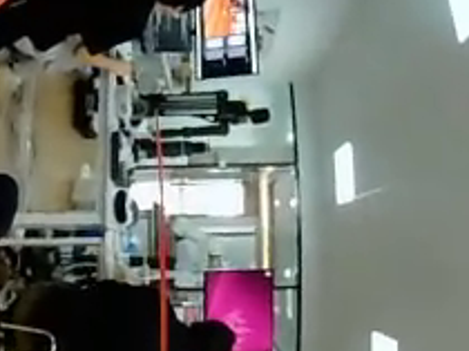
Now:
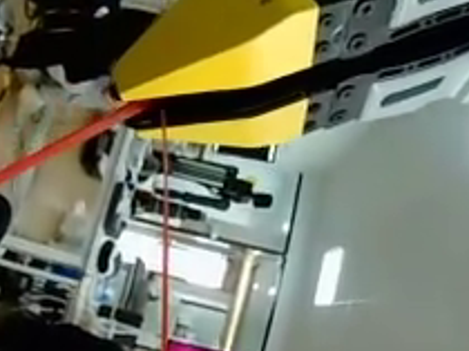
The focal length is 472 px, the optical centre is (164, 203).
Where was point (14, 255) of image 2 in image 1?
[35, 232]
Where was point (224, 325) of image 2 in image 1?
[256, 247]
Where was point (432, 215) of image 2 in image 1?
[427, 88]
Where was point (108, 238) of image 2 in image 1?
[119, 188]
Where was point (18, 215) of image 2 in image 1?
[28, 192]
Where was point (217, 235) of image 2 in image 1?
[226, 162]
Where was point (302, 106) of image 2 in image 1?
out of view
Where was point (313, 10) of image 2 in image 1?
out of view
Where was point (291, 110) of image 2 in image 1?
out of view
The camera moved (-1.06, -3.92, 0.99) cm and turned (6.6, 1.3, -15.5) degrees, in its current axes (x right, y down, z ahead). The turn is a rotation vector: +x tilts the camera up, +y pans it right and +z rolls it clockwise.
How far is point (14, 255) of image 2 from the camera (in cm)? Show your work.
Same point in image 1: (35, 232)
Lens distortion: too large to triangulate
Depth ≈ 273.5 cm
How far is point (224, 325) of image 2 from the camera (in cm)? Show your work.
Same point in image 1: (256, 247)
Lens distortion: small
Without the rotation = (256, 247) rotated by (-6.6, -1.3, 15.5) degrees = (224, 324)
Parallax in y = 324 - 325 = -1 px, too small to triangulate
Depth ≈ 595.6 cm
